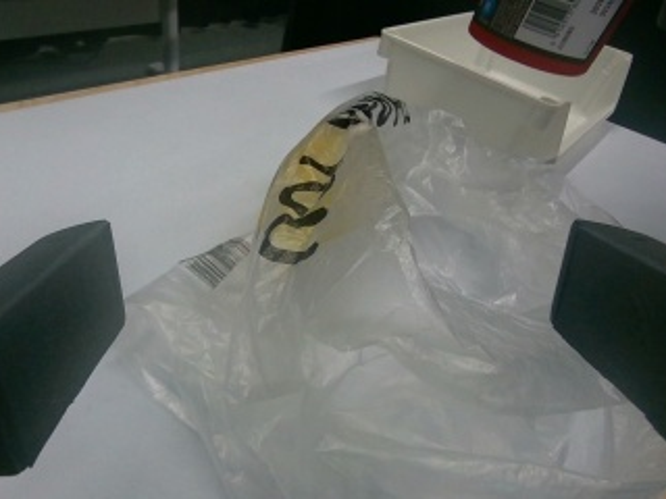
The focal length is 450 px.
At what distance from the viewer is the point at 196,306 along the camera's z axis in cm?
22.1

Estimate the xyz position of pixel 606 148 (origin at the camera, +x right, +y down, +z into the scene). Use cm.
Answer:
(33.3, -12.3, 56.8)

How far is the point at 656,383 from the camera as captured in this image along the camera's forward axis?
0.07m

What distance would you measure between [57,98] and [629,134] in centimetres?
68.8

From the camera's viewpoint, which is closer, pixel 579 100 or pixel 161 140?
pixel 161 140

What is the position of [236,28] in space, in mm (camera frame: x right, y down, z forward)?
(-549, -1255, 2521)

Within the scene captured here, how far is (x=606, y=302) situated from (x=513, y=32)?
0.593ft

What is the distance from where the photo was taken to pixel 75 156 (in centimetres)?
33.9

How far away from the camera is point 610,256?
3.12 inches

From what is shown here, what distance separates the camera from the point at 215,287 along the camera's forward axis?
9.21 inches

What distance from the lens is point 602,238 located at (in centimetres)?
8.2

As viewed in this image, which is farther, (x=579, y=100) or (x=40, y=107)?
(x=579, y=100)

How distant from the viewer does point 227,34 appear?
7.915 ft

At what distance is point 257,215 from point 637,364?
0.28 m

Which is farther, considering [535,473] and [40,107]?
[40,107]

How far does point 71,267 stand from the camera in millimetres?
71

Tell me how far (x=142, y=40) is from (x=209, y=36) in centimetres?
38.1
